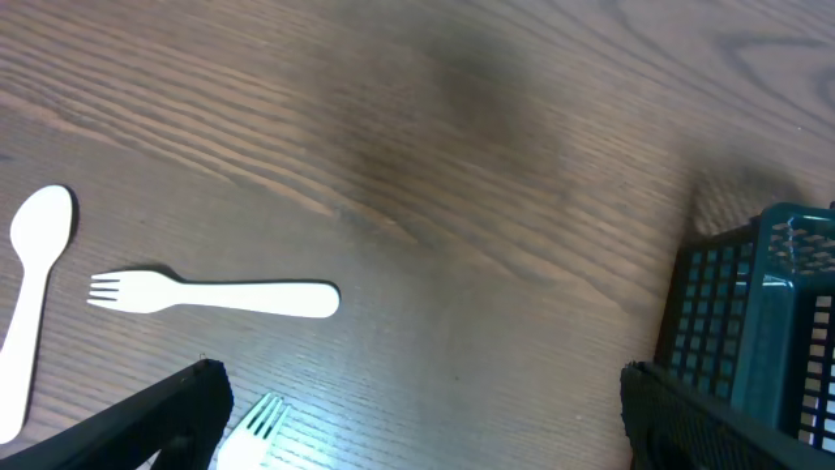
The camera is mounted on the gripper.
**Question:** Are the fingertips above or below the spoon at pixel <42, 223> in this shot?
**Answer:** In the shot, the fingertips are below the spoon at pixel <42, 223>.

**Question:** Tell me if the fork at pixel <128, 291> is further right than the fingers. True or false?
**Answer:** false

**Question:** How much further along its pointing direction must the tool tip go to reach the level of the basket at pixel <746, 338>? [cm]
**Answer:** 11.9 centimetres.

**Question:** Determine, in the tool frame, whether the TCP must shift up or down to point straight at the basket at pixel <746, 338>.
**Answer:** Shift down.

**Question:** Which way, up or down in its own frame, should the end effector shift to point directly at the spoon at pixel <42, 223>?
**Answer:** Go down.

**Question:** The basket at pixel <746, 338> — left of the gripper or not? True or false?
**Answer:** false

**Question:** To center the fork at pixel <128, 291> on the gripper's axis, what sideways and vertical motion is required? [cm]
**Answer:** Shift 19.0 centimetres to the left and 8.1 centimetres down.

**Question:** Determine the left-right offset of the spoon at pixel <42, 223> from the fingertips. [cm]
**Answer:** Roughly 24.7 centimetres to the left.

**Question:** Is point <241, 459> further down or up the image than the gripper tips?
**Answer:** In the image, point <241, 459> appears further down.

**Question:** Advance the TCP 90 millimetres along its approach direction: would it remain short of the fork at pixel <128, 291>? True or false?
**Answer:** true

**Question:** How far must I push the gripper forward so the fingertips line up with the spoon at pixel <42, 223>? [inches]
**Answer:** 7.0 inches along the approach axis.

